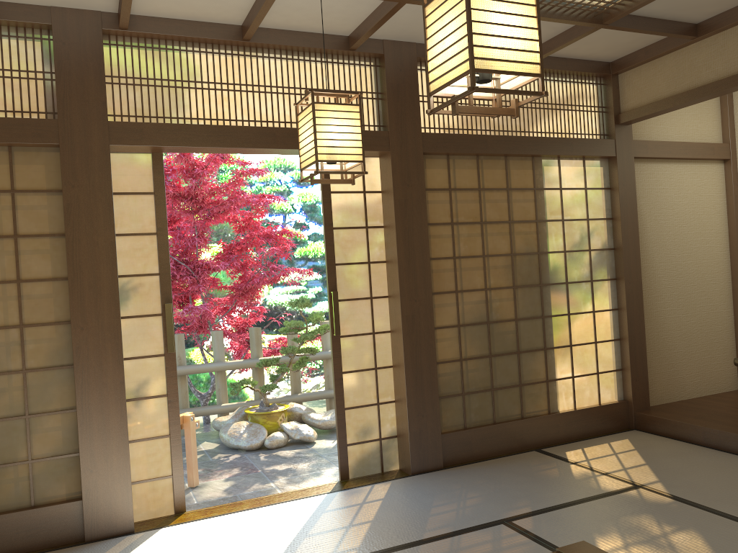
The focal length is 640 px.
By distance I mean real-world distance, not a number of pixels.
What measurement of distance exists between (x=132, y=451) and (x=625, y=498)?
2.91m

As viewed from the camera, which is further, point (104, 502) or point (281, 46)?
point (281, 46)

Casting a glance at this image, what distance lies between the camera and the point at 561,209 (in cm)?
507

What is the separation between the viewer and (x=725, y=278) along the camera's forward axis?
578 cm

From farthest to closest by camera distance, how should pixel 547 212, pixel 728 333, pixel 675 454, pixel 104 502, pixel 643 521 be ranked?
pixel 728 333 > pixel 547 212 > pixel 675 454 > pixel 104 502 > pixel 643 521

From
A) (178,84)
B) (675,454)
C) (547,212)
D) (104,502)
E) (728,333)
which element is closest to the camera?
(104,502)

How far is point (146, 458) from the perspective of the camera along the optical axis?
3.89 m

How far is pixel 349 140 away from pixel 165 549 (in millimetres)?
2355

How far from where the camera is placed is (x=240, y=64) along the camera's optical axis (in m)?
4.07

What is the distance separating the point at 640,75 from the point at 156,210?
3795 millimetres

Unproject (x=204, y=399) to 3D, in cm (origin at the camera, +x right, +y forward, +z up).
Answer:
(-191, 739, -142)

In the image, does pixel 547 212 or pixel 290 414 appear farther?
pixel 290 414

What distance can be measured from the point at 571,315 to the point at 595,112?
5.50 ft

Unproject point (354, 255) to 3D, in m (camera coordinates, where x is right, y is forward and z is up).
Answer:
(-0.10, 4.47, 0.15)

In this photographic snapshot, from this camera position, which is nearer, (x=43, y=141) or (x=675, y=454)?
(x=43, y=141)

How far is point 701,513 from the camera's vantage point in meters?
3.40

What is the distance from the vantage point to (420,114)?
4.48 m

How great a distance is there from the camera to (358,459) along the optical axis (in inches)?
175

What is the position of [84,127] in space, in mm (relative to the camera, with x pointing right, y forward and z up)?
(-1605, 3609, 844)

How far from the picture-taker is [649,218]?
5.43m

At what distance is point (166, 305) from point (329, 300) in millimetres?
1075

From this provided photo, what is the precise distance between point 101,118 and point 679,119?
4.70 metres

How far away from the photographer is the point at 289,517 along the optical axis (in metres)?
3.73
